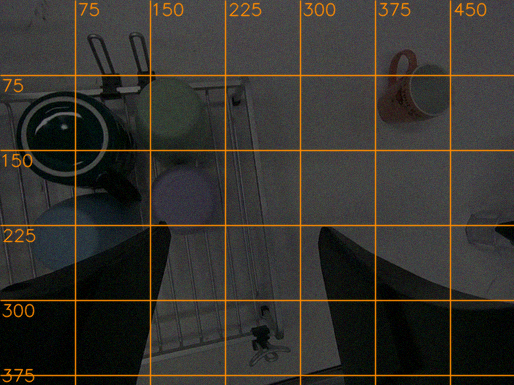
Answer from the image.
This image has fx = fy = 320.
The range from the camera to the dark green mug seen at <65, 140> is 26.7 cm.
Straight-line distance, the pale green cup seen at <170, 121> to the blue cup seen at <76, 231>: 11.7 cm.
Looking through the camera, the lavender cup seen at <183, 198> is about 26.4 cm away.
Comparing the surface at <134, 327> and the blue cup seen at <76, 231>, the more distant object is the blue cup seen at <76, 231>.
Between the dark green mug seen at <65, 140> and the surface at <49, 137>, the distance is 1.2 cm.
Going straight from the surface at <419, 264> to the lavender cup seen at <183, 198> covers 40.6 cm.
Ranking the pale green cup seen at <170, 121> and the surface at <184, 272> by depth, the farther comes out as the surface at <184, 272>.
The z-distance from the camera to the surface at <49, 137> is 26.3 cm.
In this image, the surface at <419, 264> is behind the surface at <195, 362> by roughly 7.4 cm.
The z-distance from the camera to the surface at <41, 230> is 24.5 cm.
